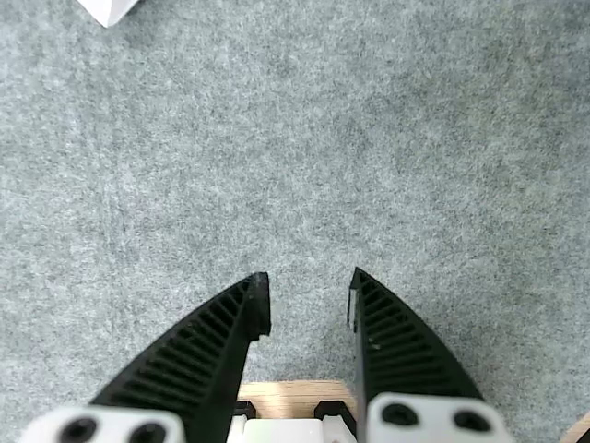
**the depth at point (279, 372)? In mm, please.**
It's about 238 millimeters away.

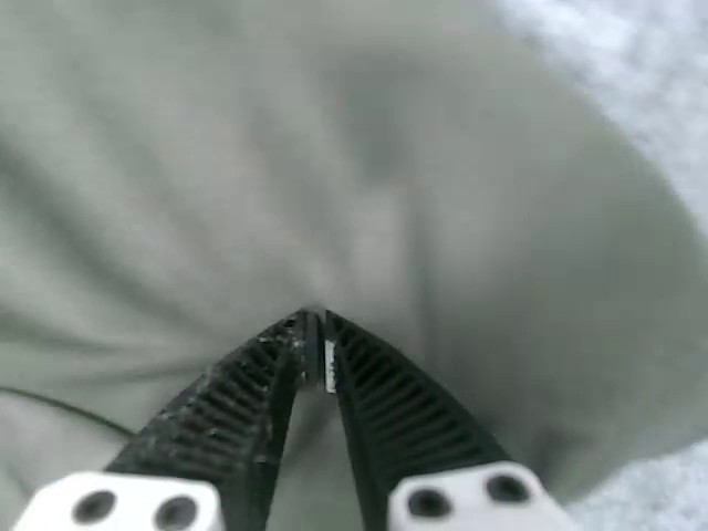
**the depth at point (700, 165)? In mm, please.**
It's about 114 millimeters away.

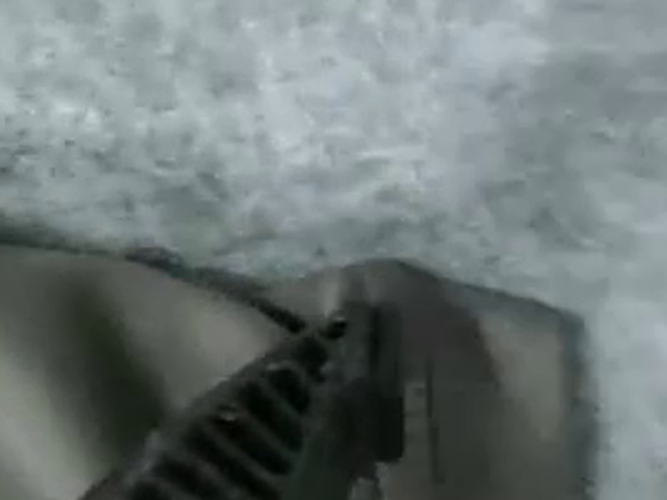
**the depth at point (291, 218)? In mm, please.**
It's about 133 millimeters away.

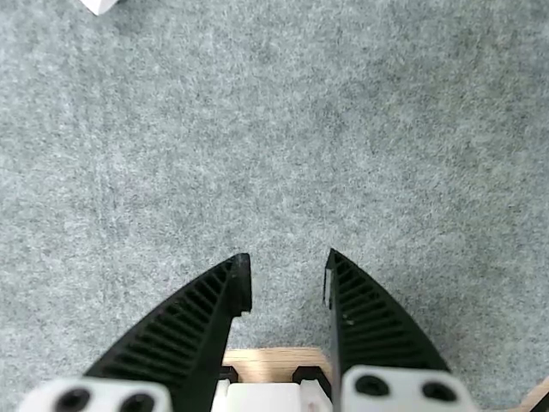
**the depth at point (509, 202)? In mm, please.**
It's about 211 millimeters away.

